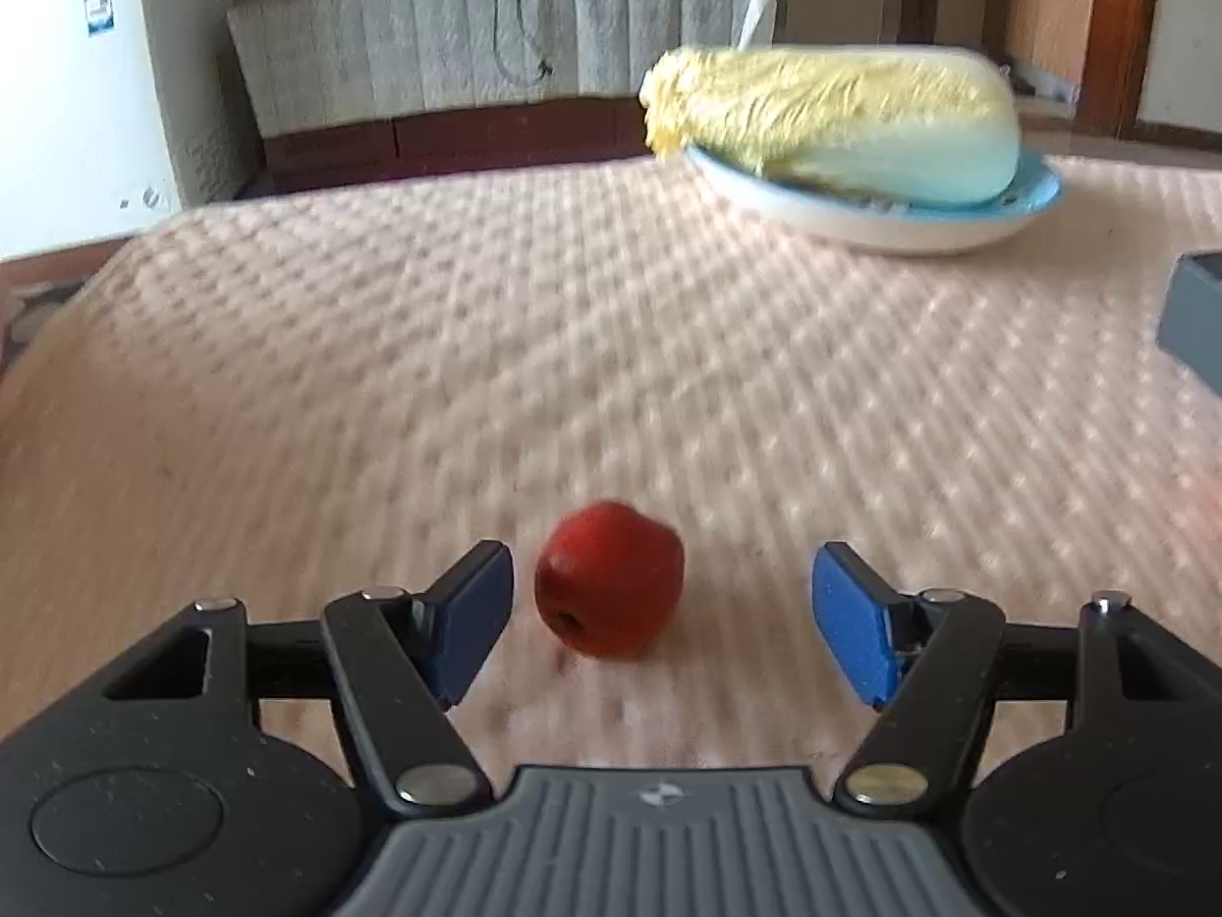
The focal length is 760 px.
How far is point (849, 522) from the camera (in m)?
0.209
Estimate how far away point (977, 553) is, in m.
0.197
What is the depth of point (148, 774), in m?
0.053
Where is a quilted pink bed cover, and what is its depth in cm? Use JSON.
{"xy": [666, 375], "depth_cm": 26.7}
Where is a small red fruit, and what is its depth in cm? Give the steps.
Position in the image: (610, 580)
Edge pixels: (572, 649), (643, 513)
Apparent span = sqrt((643 - 572)^2 + (649 - 513)^2) = 153 px
Real span ≈ 3.5 cm
Depth = focal length * real span / apparent span = 760 * 3.5 / 153 = 17.4 cm
